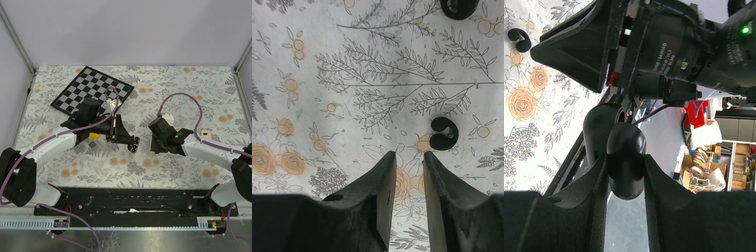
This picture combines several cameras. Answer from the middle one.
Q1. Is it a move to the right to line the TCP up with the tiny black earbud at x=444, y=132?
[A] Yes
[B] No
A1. A

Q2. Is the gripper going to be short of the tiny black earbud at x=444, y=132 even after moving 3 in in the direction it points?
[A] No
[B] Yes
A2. A

